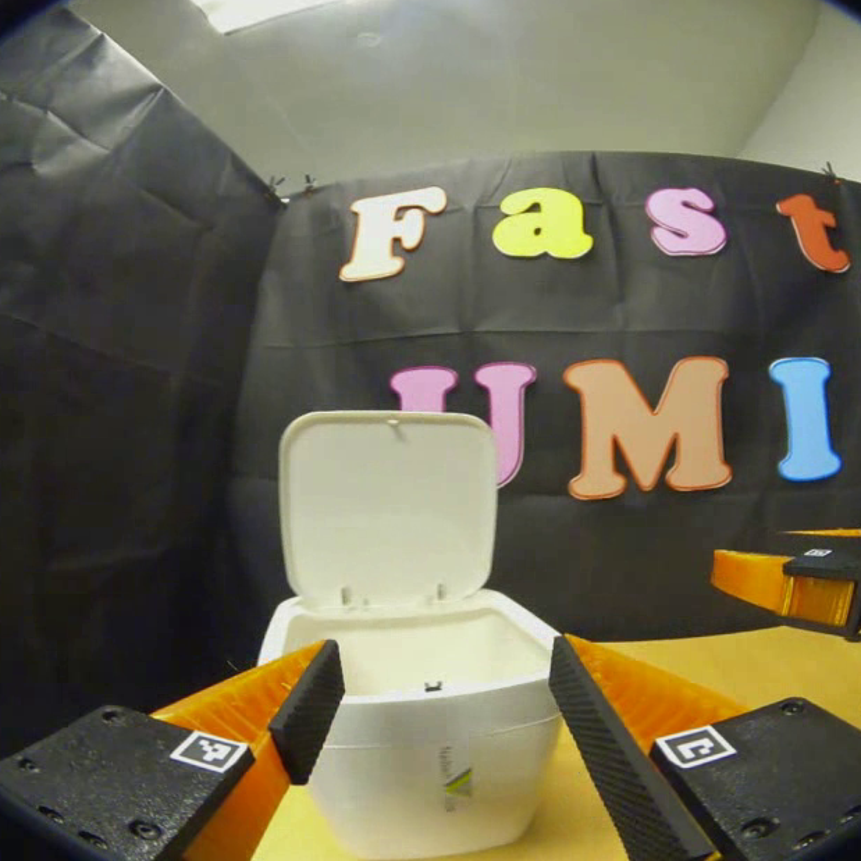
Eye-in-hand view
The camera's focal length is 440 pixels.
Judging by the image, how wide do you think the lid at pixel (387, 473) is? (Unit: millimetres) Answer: 200 millimetres
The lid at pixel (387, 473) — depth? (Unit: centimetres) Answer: 39.1 centimetres
